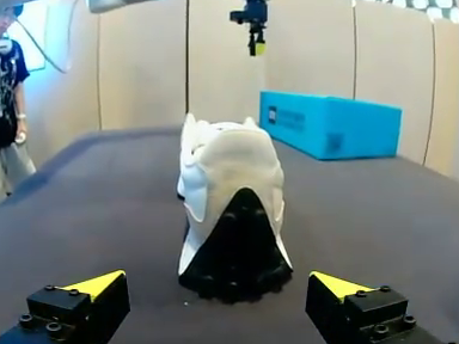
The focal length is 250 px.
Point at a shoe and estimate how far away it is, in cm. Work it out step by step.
Location: (234, 256)
Endpoints: (186, 208), (284, 206)
Size in pixels = √((284 - 186)² + (208 - 206)²) = 98 px
Real size ≈ 7.2 cm
Depth = focal length × real size / size in pixels = 250 × 7.2 / 98 = 18.4 cm
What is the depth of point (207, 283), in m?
0.179
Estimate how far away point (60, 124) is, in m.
1.712
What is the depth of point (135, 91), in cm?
174.5
